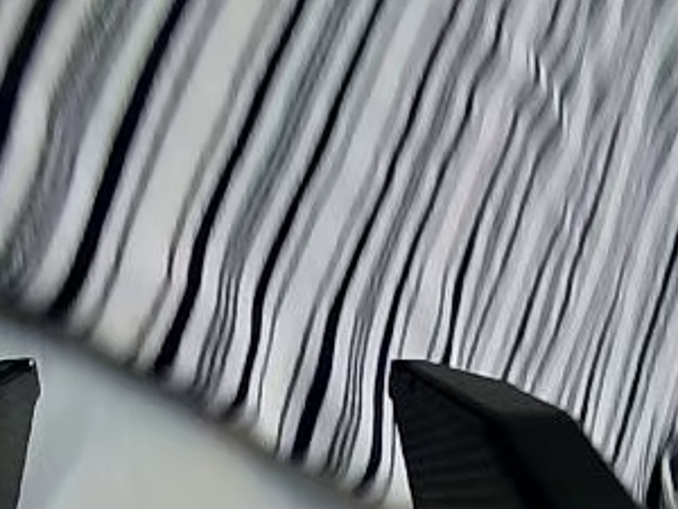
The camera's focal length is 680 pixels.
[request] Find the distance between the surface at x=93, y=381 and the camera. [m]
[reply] 0.108 m
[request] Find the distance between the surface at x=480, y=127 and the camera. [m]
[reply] 0.189 m
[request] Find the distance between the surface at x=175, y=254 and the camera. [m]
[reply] 0.117 m
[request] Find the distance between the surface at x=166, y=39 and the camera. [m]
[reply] 0.115 m
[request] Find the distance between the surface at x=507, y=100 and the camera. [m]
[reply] 0.199 m
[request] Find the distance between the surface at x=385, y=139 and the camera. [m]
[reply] 0.161 m
